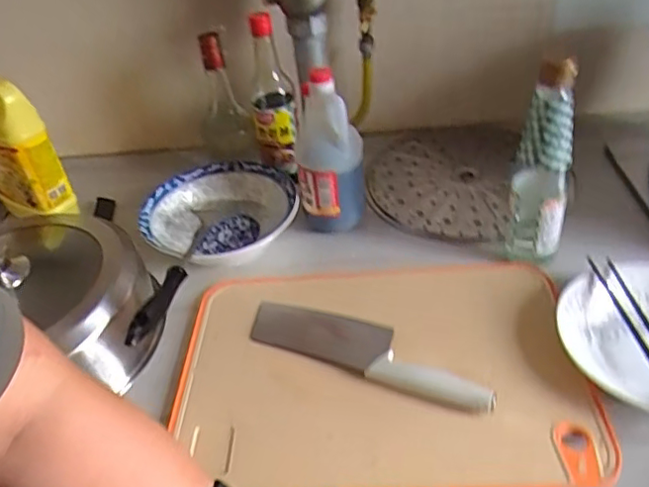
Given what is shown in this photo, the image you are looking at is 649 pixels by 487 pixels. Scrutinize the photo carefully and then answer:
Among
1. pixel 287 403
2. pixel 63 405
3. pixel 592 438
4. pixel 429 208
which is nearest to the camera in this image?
pixel 63 405

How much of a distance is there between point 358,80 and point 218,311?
0.494 meters

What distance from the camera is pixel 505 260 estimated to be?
741 mm

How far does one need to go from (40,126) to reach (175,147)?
9.49 inches

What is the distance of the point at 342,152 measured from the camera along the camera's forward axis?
75.3cm

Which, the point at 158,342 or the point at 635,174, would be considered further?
the point at 635,174

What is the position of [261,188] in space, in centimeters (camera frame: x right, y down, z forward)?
(-9.1, -8.0, 85.7)

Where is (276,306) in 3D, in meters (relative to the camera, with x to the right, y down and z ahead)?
(-0.058, 0.076, 0.715)

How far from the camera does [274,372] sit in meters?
0.641

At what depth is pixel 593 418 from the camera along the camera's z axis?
0.556 metres

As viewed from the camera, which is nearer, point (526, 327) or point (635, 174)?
point (526, 327)

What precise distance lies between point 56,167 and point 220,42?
29.7 centimetres

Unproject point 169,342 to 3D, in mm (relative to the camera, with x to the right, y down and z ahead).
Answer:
(-194, 124, 739)

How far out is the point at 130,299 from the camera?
2.208ft

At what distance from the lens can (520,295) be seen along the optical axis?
0.682 metres

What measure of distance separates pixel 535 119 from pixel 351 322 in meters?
0.305

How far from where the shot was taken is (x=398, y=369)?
60.9 centimetres

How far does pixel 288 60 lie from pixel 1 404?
26.82 inches

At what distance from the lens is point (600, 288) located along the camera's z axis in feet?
2.163

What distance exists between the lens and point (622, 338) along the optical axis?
2.089ft

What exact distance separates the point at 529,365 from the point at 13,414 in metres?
0.492

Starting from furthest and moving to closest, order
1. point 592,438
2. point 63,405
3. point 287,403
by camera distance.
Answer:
point 287,403 > point 592,438 > point 63,405

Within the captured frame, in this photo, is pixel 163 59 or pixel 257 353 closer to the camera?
pixel 257 353
